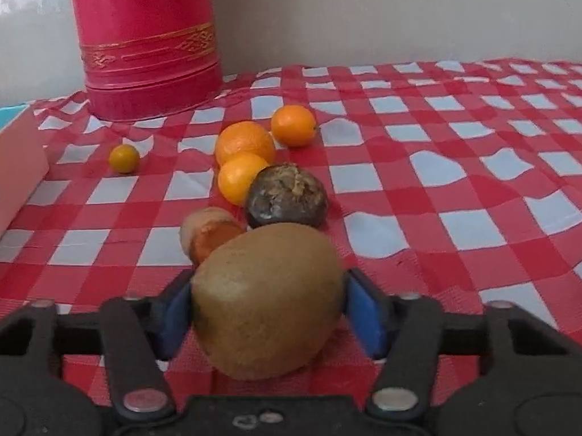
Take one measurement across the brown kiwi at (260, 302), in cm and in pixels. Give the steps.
Actual size ≈ 4.5 cm
Opposite edges: (193, 304), (344, 300)
Apparent size = √((344 - 193)² + (304 - 300)²) = 151 px
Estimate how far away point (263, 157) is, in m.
0.262
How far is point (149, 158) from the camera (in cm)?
31.6
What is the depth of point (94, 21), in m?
0.356
